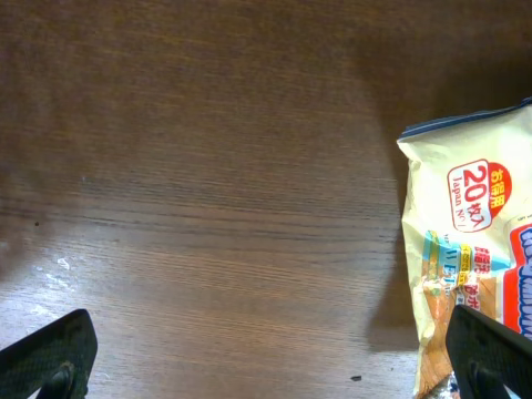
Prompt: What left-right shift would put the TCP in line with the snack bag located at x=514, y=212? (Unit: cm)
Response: In the left-right direction, the snack bag located at x=514, y=212 is displaced from the claw by 12.9 centimetres right.

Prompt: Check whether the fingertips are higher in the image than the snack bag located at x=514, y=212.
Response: No.

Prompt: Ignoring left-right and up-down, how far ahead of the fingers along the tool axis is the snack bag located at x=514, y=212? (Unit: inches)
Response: Ignoring sideways offset, the snack bag located at x=514, y=212 is ahead of the fingertips along the gripper's pointing direction by 3.9 inches.

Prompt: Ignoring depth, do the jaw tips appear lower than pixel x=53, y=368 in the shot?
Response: No.

